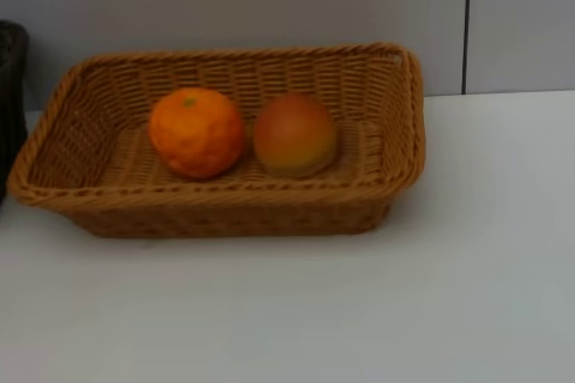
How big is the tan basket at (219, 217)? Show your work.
Real size ≈ 30.0 cm
Edges: (20, 152), (425, 135)
Apparent size = √((425 - 20)² + (152 - 135)²) = 405 px
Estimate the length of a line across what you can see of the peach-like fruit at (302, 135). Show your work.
Real size ≈ 7.0 cm
Edges: (253, 135), (339, 135)
Apparent size = 339 - 253 = 86 px
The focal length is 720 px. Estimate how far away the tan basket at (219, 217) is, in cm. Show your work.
Distance from the camera = focal length × real size / apparent size = 720 × 30.0 / 405 = 53.3 cm
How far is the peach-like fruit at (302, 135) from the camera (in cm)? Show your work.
Distance from the camera = focal length × real size / apparent size = 720 × 7.0 / 86 = 58.6 cm
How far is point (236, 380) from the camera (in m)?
0.47
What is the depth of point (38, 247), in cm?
57.7
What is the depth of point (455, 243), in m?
0.55
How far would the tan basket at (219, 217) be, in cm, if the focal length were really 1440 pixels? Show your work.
Distance from the camera = focal length × real size / apparent size = 1440 × 30.0 / 405 = 106.7 cm
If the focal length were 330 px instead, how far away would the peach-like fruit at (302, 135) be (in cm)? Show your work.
Distance from the camera = focal length × real size / apparent size = 330 × 7.0 / 86 = 26.9 cm
